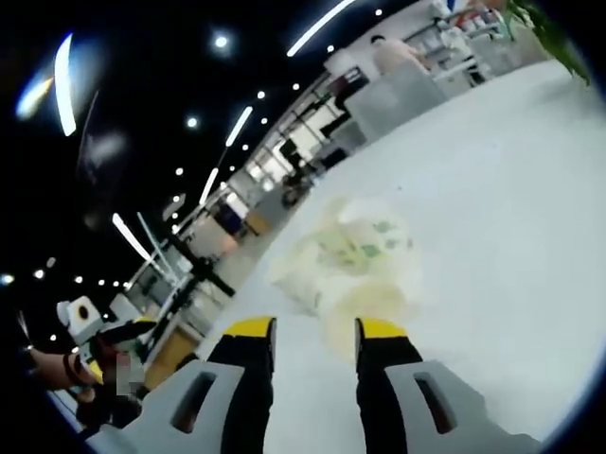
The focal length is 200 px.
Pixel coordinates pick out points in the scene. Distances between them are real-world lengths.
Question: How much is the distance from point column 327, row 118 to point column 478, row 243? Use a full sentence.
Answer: A straight line from point column 327, row 118 to point column 478, row 243 would be 5394 millimetres long.

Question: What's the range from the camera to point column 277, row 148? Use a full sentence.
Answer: The z-distance from the camera to point column 277, row 148 is 5068 millimetres.

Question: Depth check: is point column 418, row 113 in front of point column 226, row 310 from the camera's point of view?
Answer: no

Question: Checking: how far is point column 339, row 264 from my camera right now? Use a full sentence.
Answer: The range from the camera to point column 339, row 264 is 212 millimetres.

